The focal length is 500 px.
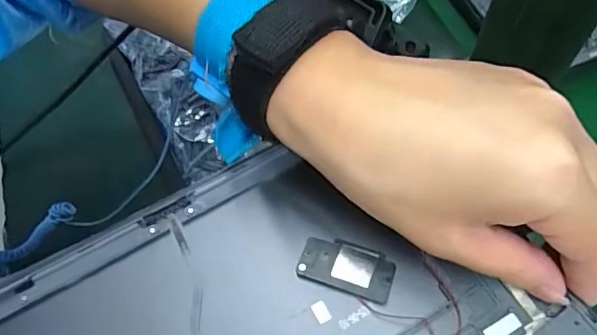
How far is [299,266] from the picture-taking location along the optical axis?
0.216 m

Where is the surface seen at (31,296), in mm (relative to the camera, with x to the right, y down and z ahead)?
(-117, 56, 220)

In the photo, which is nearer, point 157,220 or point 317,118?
point 317,118

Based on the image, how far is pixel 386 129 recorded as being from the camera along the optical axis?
166 mm

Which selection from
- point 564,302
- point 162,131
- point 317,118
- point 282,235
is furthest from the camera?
point 162,131

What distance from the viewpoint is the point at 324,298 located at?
0.694ft

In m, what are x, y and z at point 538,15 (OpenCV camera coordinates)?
(0.125, -0.079, 0.262)

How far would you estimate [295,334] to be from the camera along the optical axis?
20.7 centimetres

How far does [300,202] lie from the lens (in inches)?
9.24

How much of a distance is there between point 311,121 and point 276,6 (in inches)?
1.76

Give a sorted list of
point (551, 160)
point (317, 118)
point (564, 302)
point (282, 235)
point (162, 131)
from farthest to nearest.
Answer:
point (162, 131)
point (282, 235)
point (564, 302)
point (317, 118)
point (551, 160)

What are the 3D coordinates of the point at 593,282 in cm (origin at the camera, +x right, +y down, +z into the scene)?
(10.7, 4.2, 18.2)

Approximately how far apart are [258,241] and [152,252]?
4.9 centimetres

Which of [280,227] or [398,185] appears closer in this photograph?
[398,185]

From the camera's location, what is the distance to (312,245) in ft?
0.727

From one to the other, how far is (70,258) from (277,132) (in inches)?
4.52

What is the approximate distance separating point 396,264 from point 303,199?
52mm

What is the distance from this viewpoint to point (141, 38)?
404mm

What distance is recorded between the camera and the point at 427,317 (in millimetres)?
203

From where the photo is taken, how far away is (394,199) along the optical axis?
17.4cm

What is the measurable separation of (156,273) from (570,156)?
0.171 m

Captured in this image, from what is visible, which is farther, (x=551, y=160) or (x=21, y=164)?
(x=21, y=164)

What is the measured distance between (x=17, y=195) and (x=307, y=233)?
0.304 m
